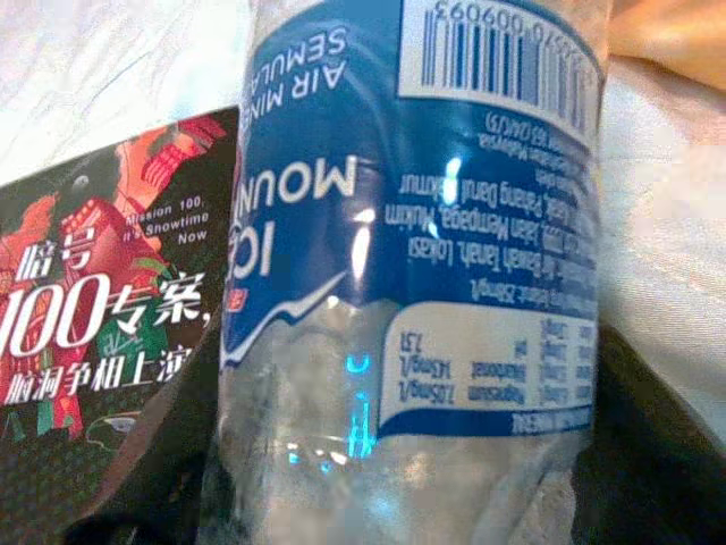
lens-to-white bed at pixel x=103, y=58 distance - 9.4 inches.
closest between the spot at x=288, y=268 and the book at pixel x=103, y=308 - The spot at x=288, y=268.
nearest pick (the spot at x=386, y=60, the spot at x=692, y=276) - The spot at x=386, y=60.
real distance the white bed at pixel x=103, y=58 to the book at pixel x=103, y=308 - 6.7 inches.
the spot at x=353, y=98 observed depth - 2.5 inches.
